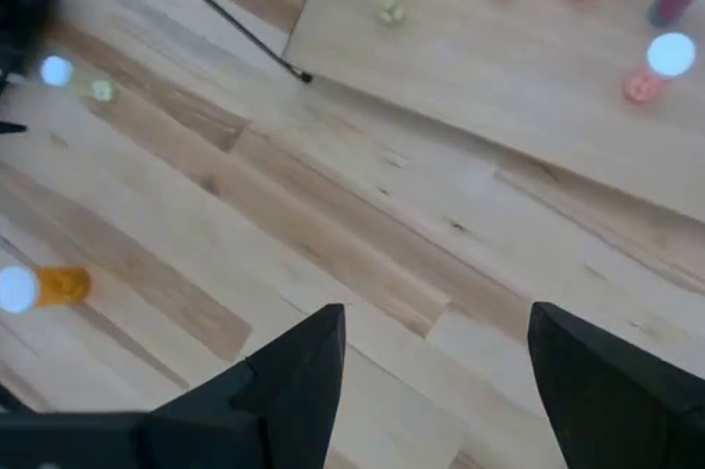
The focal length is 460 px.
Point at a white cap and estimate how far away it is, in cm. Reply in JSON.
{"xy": [16, 280], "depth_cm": 42.9}
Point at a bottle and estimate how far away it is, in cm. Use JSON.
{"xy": [670, 52], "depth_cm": 27.6}
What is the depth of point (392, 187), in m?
0.422
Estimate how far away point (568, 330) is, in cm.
8.8
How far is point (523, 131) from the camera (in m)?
0.355
